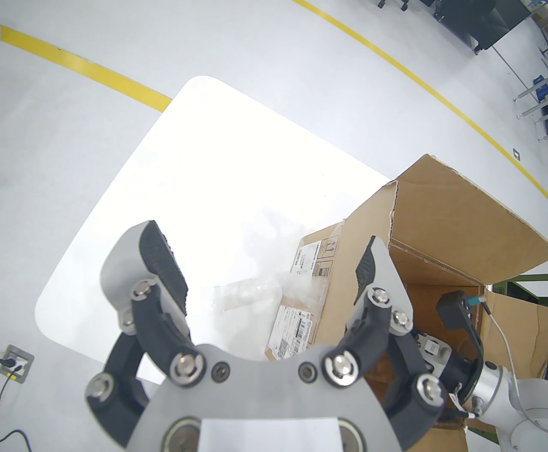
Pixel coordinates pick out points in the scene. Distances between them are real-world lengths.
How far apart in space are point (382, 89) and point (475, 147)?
43.97 inches

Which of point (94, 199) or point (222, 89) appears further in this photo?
point (94, 199)

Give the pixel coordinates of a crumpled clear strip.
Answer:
(252, 290)

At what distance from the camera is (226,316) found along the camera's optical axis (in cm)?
37.3

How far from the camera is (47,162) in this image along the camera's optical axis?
848mm

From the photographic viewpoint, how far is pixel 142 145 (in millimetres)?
392

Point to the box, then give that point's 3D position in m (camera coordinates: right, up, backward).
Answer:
[428, 239], at (0.239, -0.017, -0.295)

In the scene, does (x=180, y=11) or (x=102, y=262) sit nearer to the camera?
(x=102, y=262)

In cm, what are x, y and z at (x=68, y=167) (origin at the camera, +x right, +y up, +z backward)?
(-89.8, 27.7, -87.0)

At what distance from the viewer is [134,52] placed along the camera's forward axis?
41.40 inches

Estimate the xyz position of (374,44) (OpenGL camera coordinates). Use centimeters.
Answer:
(91.7, 157.3, -163.5)

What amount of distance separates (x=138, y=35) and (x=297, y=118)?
1038 mm

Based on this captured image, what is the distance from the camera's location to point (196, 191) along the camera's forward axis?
0.404 meters

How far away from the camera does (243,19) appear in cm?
130.2

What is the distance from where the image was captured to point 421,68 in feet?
5.794

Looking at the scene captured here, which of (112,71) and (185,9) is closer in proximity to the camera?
(112,71)

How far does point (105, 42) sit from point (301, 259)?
1.577 metres

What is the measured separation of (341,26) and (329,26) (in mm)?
121

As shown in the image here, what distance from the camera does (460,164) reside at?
1649mm
